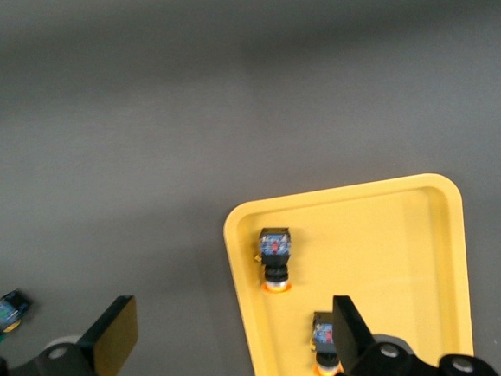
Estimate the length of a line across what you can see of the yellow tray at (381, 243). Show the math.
Physical size ≈ 26.5 cm
Opposite edges: (240, 305), (465, 268)
Size in the image = √((465 − 240)² + (305 − 268)²) = 228 px
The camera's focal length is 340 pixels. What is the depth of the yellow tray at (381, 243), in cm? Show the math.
Distance from the camera = focal length × physical size / size in the image = 340 × 26.5 / 228 = 39.5 cm
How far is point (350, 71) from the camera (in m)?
0.37
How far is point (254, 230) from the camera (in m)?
0.42
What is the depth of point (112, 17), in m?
0.39
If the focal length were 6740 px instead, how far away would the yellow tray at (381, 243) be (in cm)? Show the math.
Distance from the camera = focal length × physical size / size in the image = 6740 × 26.5 / 228 = 783.4 cm
